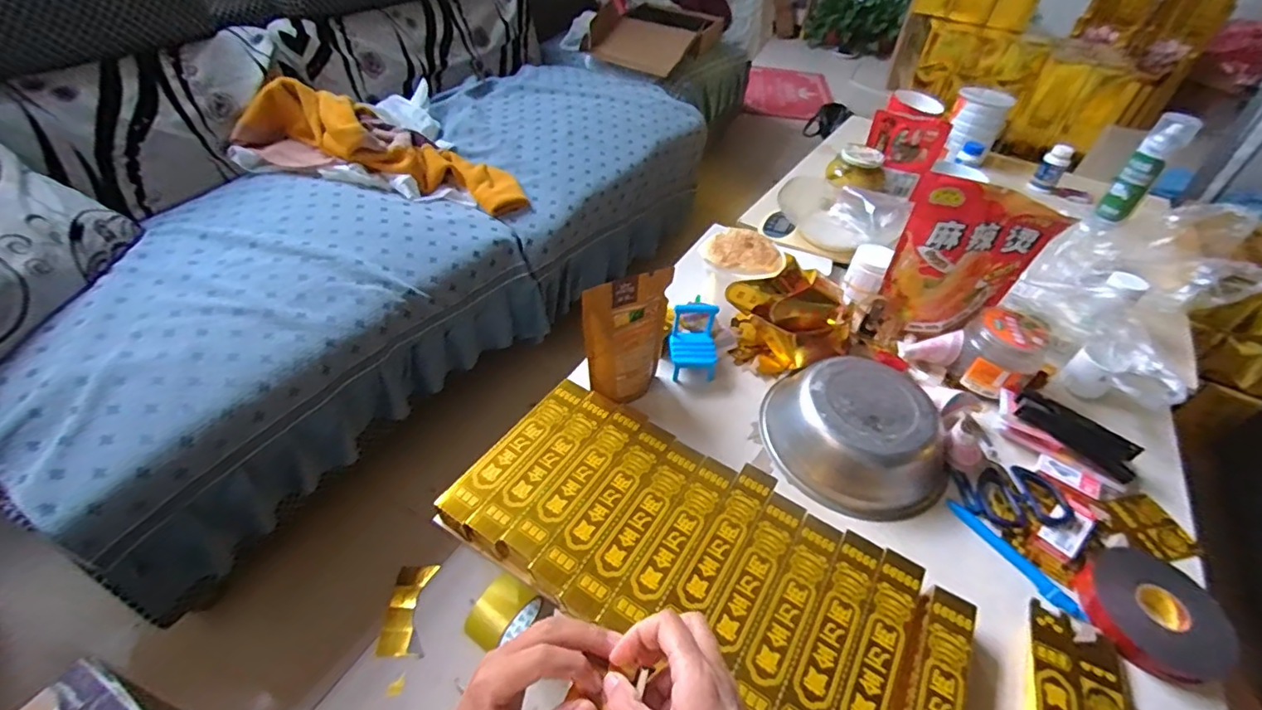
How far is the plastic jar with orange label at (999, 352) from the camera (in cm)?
80.3
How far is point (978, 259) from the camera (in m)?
0.78
